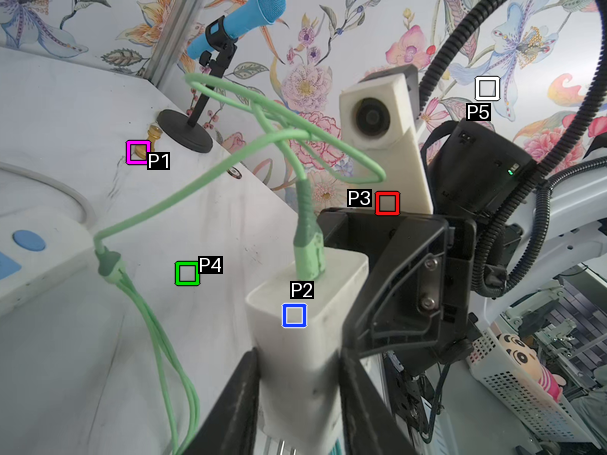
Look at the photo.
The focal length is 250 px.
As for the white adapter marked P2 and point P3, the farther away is point P3.
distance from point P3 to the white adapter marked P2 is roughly 10.9 centimetres
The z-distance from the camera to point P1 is 37.2 centimetres.
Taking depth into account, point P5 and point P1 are 71.3 centimetres apart.
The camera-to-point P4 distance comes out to 28.9 centimetres.
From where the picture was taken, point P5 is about 57.1 centimetres away.
